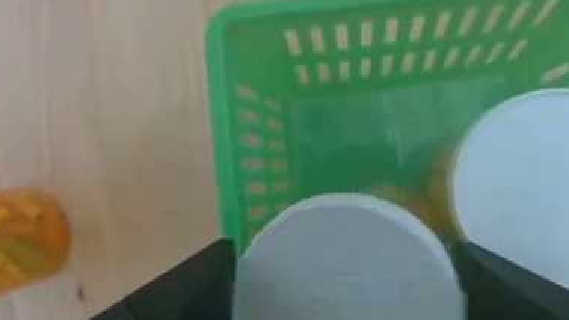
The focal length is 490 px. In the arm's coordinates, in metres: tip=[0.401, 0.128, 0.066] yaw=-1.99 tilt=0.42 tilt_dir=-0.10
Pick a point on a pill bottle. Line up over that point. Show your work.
Pill bottle: at (347, 298)
Where the gripper would land: (347, 275)
Error right in the picture ≈ 0.002 m
Error up in the picture ≈ -0.001 m
Picture right, in the arm's axes = (cos(yaw), sin(yaw)) = (cos(-1.99), sin(-1.99)) = (-0.407, -0.913)
Picture up, in the arm's axes = (-sin(yaw), cos(yaw)) = (0.913, -0.407)
Move = error right · picture right + error up · picture up = 0.002 · (-0.407, -0.913) + (-0.001) · (0.913, -0.407) = (-0.002, -0.001) m
New position = tip + move = (0.401, 0.128) + (-0.002, -0.001) = (0.399, 0.127) m
Distance to move = √((-0.002)² + (-0.001)²) = 0.002 m
Lined up already (within 0.02 m)? 0.002 < 0.02, so yes
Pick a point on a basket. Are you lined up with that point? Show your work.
Basket: at (269, 56)
Where the gripper would land: (347, 275)
Error right in the picture ≈ -0.023 m
Error up in the picture ≈ 0.060 m
Picture right, in the arm's axes = (cos(yaw), sin(yaw)) = (cos(-1.99), sin(-1.99)) = (-0.407, -0.913)
Picture up, in the arm's axes = (-sin(yaw), cos(yaw)) = (0.913, -0.407)
Move = error right · picture right + error up · picture up = -0.023 · (-0.407, -0.913) + 0.060 · (0.913, -0.407) = (0.064, -0.003) m
New position = tip + move = (0.401, 0.128) + (0.064, -0.003) = (0.465, 0.125) m
Distance to move = √(0.064² + (-0.003)²) = 0.064 m
Lined up (within 0.02 m)? 0.064 ≥ 0.02, so no
